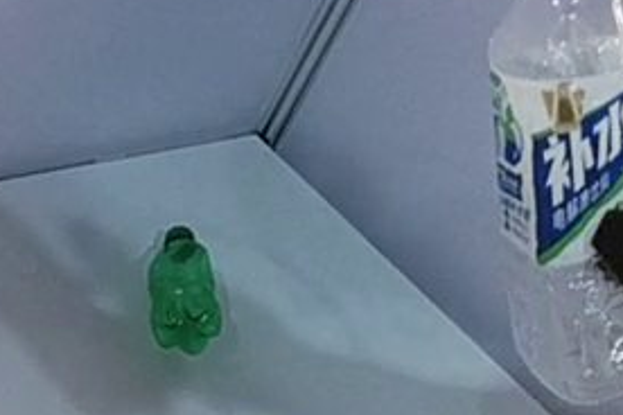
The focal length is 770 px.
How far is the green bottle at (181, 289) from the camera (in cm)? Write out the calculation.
Real span ≈ 5.6 cm
Edge pixels: (149, 292), (213, 288)
Span in the image = √((213 - 149)² + (292 - 288)²) = 64 px
Depth = focal length × real span / span in the image = 770 × 5.6 / 64 = 67.4 cm
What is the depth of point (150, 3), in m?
0.741
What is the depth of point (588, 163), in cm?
25.7
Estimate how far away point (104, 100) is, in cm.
78.8
